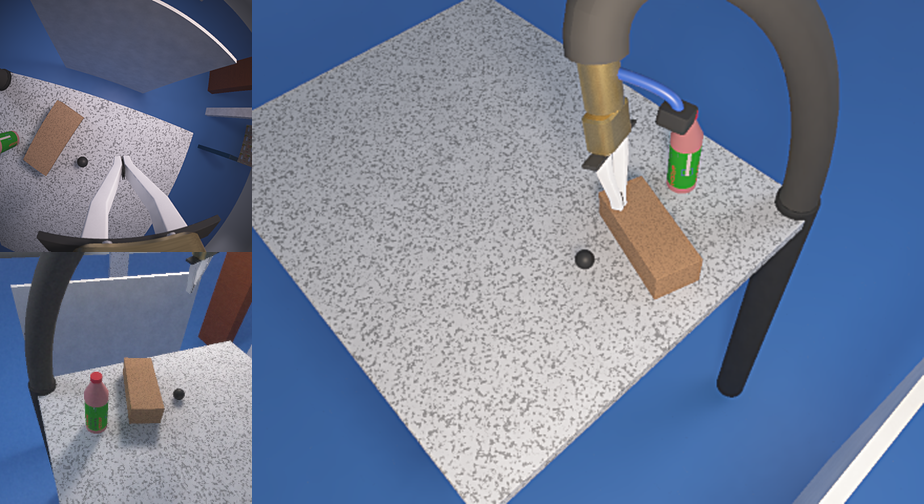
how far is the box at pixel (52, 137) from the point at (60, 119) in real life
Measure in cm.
6.1 cm.
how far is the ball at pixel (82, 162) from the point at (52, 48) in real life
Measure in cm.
141.5 cm.
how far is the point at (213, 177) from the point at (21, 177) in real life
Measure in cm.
267.5 cm.
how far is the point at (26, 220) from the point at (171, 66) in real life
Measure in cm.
113.0 cm.
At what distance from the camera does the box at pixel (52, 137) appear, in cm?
36.0 cm.
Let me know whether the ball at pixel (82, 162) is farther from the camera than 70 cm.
No.
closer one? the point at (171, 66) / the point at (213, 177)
The point at (171, 66).
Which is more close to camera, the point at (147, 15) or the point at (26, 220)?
The point at (147, 15).
